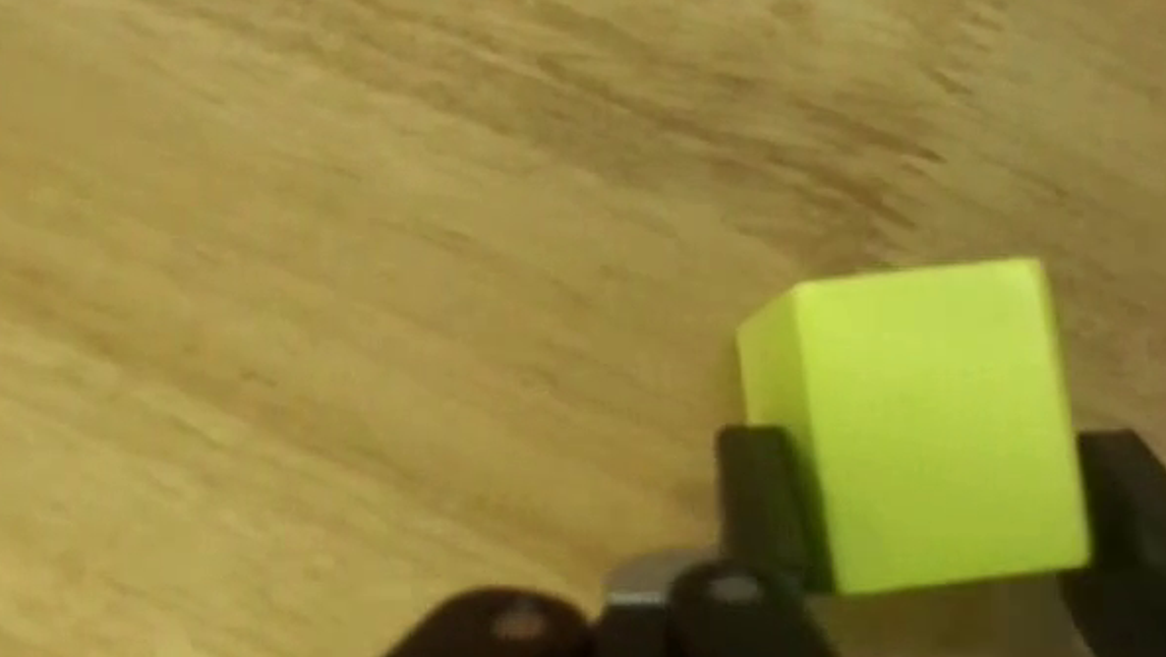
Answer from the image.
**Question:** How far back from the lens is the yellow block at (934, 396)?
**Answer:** 15.4 centimeters

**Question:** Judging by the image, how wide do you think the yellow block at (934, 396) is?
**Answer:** 3.0 centimeters

